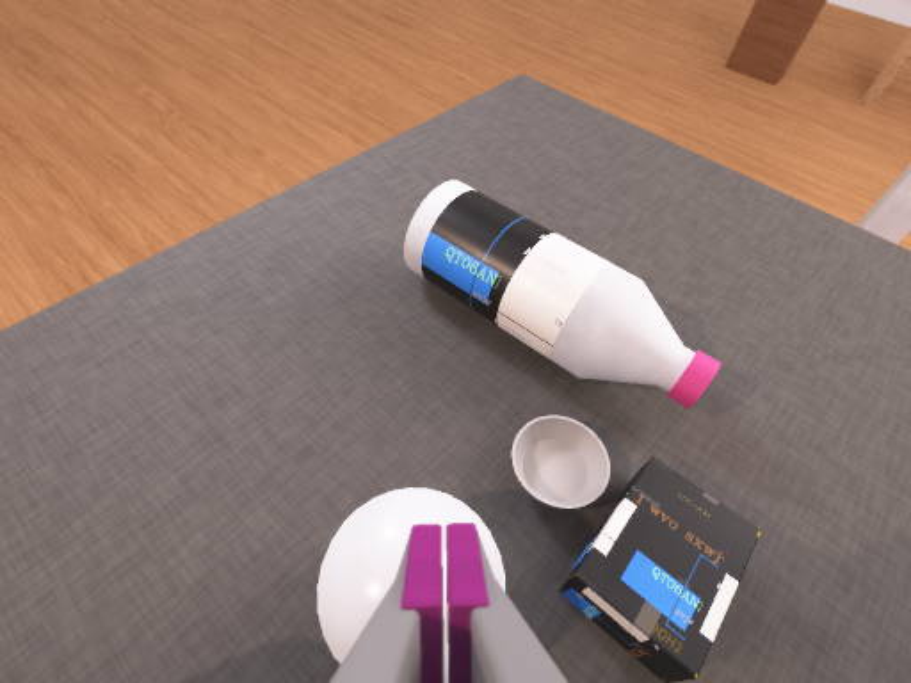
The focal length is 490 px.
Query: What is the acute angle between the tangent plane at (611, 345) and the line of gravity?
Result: 29°
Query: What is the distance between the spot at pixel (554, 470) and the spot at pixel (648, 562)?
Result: 6.5 centimeters
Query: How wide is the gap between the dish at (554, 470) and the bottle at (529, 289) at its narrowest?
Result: 2.6 centimeters
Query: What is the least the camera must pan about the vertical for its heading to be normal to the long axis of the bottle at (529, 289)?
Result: 39°
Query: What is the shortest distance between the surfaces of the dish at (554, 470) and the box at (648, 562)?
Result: 0.8 centimeters
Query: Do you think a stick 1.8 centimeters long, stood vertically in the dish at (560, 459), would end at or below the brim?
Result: no
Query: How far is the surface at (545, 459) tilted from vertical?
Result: 90°
